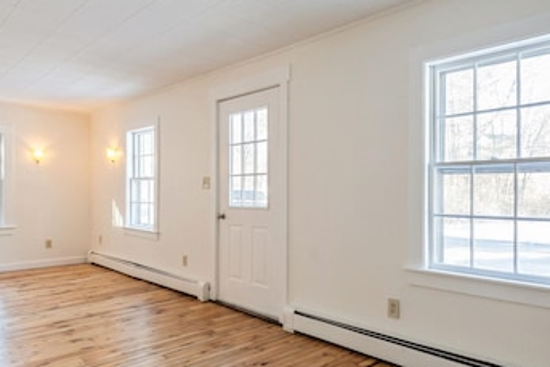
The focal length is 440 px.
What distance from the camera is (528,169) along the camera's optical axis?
2513 mm

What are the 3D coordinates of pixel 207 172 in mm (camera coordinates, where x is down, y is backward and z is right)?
(-115, -4745, -713)

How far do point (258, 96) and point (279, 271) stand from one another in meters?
1.61

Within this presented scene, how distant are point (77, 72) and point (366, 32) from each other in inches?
123

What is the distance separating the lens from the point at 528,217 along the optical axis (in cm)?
251

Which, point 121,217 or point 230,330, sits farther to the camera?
point 121,217

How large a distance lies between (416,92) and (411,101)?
0.07m

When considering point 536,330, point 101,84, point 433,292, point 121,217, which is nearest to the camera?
point 536,330

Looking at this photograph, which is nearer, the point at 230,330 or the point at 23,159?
the point at 230,330

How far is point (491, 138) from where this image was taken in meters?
2.66

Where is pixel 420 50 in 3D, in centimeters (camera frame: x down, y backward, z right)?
(-87, -292, 96)

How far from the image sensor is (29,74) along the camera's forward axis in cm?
481

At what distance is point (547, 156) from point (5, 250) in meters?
6.63

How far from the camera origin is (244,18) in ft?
10.7

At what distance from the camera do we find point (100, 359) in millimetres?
3087

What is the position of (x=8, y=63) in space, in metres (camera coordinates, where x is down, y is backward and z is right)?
(-1.17, -4.41, -2.60)

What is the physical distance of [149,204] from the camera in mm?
5834

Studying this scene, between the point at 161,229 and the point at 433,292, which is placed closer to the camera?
the point at 433,292

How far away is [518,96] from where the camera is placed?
2.56 m

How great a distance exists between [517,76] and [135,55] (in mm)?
3148

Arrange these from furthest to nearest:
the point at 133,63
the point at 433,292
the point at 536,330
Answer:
the point at 133,63 > the point at 433,292 > the point at 536,330

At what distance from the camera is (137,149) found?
617 cm

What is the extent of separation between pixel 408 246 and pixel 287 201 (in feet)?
3.92
